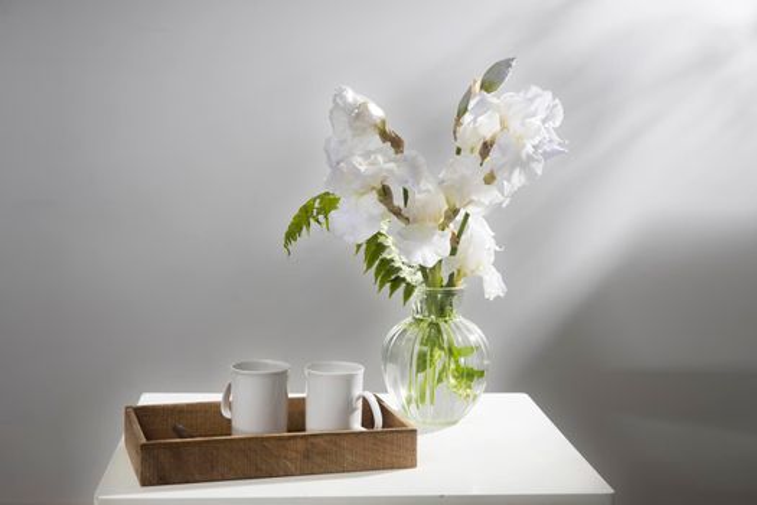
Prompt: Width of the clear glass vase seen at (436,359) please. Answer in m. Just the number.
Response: 0.16

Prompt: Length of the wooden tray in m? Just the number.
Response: 0.39

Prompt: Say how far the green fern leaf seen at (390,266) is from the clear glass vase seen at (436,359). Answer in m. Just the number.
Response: 0.16

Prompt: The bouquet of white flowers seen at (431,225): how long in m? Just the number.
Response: 0.52

